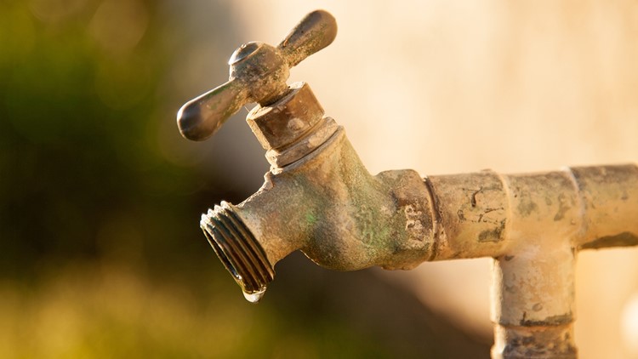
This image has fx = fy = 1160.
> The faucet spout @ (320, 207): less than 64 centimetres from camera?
Yes.
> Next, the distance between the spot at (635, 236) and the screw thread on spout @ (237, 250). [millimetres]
Measured in 3D, the distance from the spot at (635, 236) to the screw thread on spout @ (237, 250) is 137 millimetres.
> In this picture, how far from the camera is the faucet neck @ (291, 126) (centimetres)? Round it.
In this image, the depth of the faucet neck @ (291, 126) is roughly 33 centimetres.
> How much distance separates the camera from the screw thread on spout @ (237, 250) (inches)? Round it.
Relative to the camera, the screw thread on spout @ (237, 250) sits at a depth of 13 inches.
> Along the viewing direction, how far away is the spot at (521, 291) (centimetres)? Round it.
The spot at (521, 291) appears at a camera distance of 37 centimetres.
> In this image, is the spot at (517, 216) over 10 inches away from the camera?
Yes.
